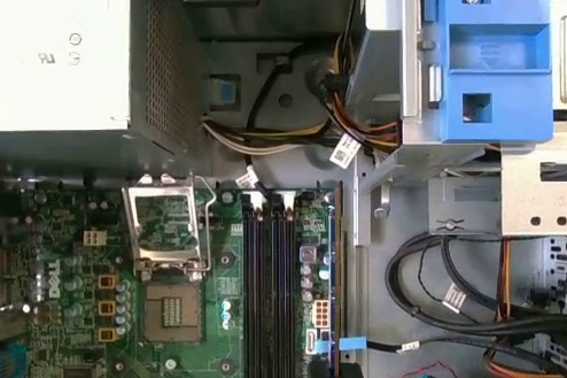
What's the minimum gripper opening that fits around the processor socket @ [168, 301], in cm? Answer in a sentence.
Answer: Width-wise, the processor socket @ [168, 301] comes in at 3.9 cm.
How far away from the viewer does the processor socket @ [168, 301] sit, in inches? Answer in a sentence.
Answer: Measured from the camera, the processor socket @ [168, 301] is 12.4 in away.
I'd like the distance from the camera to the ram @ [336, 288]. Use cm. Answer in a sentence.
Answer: Measured from the camera, the ram @ [336, 288] is 31.3 cm away.
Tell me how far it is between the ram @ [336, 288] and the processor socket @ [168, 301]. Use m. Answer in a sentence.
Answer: The real-world distance between the ram @ [336, 288] and the processor socket @ [168, 301] is approximately 0.118 m.
